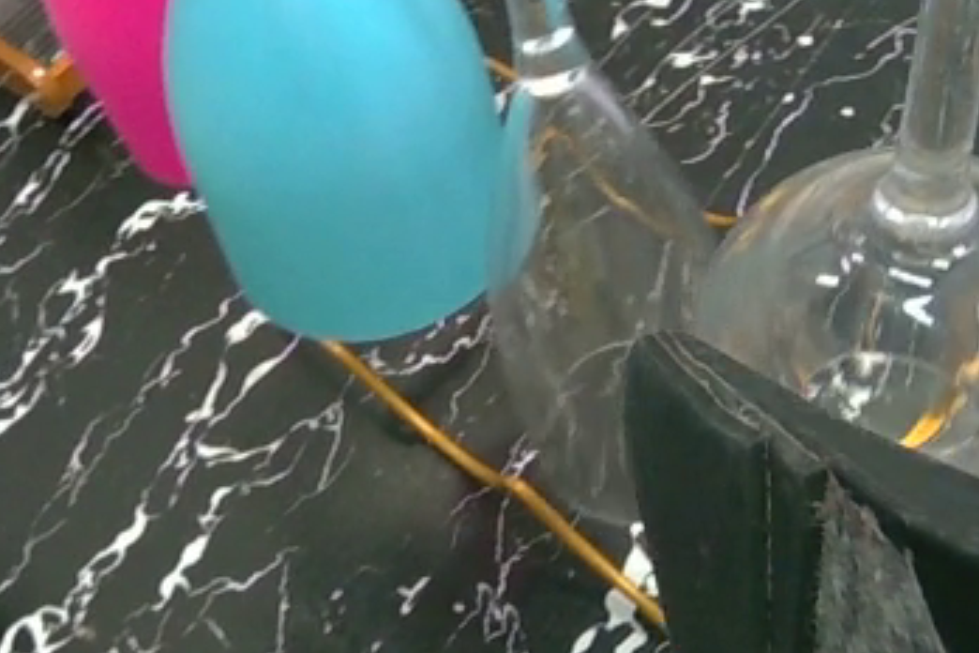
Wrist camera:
> Could you estimate how far the stem located at <924, 189> is from the fingertips of the gripper, in centimetres? A rough figure will do.
9
